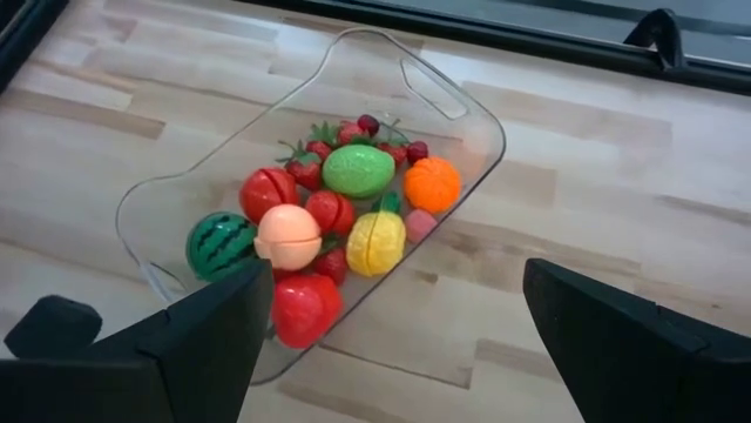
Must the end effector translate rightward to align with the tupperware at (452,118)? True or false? True.
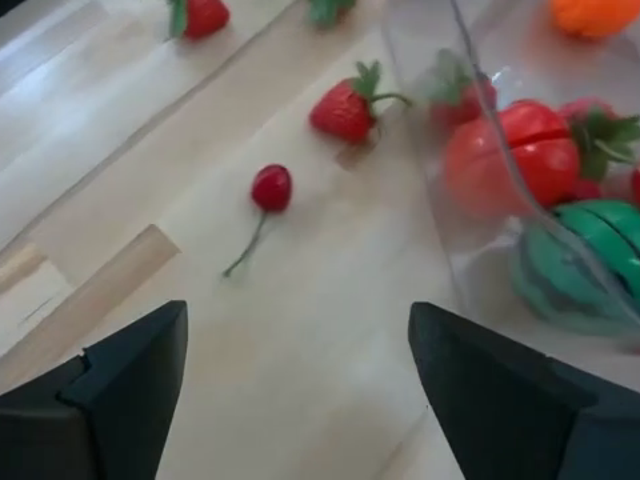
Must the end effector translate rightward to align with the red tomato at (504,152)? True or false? True.
